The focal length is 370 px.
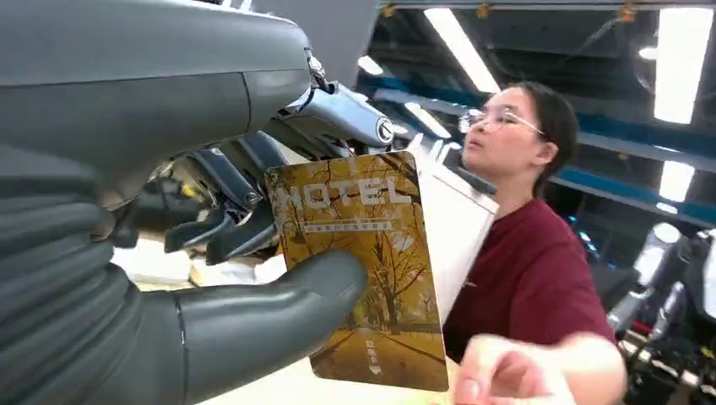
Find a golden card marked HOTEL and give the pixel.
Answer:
(363, 269)

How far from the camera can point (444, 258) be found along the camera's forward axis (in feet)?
1.66
